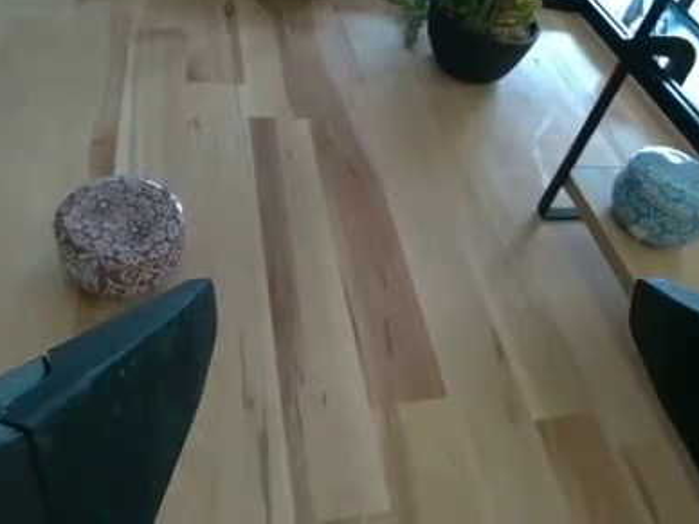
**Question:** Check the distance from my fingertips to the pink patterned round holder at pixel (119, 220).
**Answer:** roughly 23.6 cm

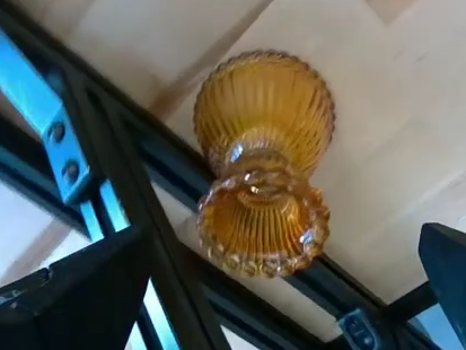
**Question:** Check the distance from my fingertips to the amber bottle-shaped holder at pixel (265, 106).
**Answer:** roughly 7.0 cm

